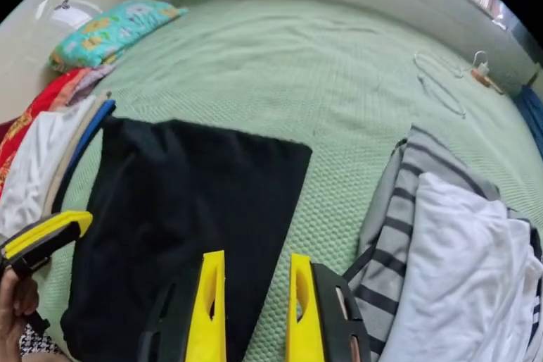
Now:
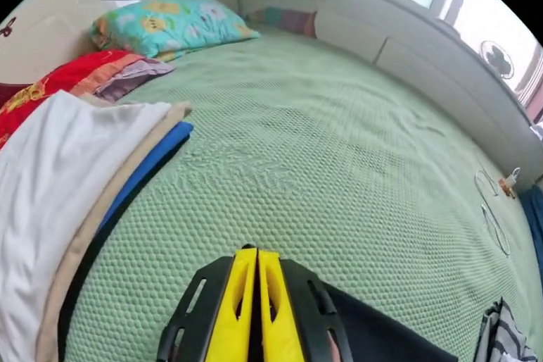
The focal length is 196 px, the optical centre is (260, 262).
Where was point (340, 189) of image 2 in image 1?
[191, 92]
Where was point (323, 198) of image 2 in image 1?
[176, 102]
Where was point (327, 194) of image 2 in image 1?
[180, 98]
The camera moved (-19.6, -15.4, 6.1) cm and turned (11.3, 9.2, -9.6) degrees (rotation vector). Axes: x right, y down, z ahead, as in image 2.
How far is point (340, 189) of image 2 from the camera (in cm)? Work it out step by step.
Match in image 1: (191, 92)
Lens distortion: too large to triangulate
Depth ≈ 20.2 cm
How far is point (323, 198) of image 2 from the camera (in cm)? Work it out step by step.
Match in image 1: (176, 102)
Lens distortion: too large to triangulate
Depth ≈ 19.4 cm
